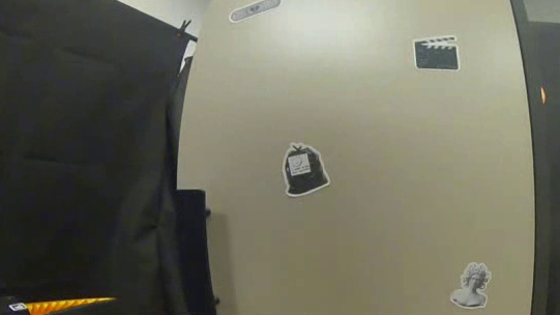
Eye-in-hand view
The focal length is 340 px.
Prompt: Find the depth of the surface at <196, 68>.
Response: 13.4 inches

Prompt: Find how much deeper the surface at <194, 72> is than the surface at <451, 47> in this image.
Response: 2.2 inches

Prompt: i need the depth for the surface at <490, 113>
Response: 10.4 inches

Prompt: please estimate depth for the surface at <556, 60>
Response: 31.6 inches

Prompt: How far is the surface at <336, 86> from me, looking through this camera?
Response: 11.9 inches

